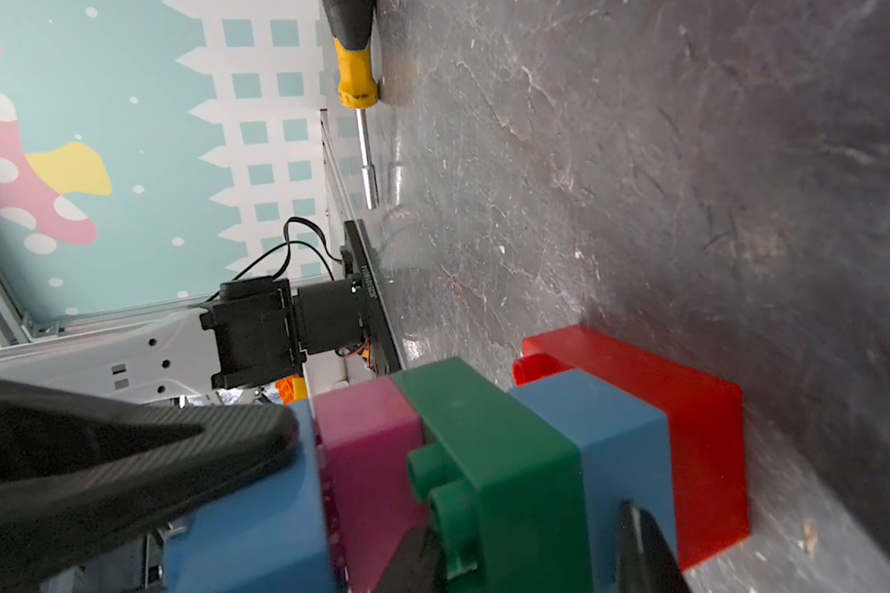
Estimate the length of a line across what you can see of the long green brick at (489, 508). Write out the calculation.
True size ≈ 2.5 cm
Opposite edges: (434, 523), (582, 485)
Size in pixels = √((582 - 434)² + (523 - 485)²) = 153 px
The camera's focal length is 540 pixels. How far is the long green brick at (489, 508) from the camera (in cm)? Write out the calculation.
Distance = focal length · true size / size in pixels = 540 · 2.5 / 153 = 8.8 cm
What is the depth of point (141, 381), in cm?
42.7
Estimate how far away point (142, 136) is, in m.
0.652
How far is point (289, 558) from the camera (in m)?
0.083
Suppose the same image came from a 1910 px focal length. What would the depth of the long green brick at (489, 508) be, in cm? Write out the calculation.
Distance = focal length · true size / size in pixels = 1910 · 2.5 / 153 = 31.2 cm
